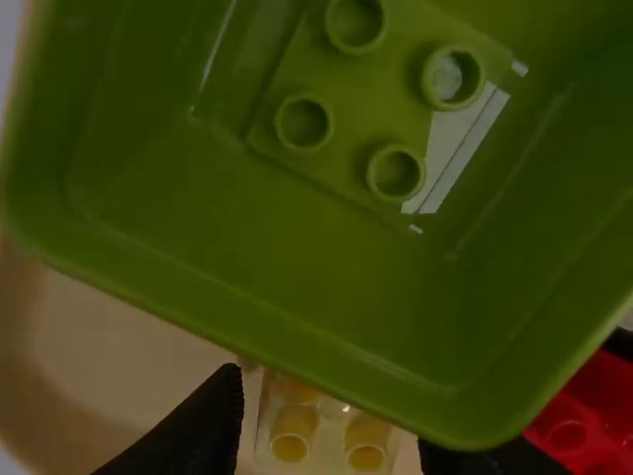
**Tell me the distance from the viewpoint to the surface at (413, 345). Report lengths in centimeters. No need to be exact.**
6cm

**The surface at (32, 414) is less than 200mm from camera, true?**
Yes

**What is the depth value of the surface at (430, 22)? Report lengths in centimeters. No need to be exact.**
6cm

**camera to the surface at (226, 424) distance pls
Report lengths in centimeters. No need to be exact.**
8cm

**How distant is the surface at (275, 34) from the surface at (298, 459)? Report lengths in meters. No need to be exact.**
0.09m

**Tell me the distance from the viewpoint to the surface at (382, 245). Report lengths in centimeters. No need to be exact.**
7cm

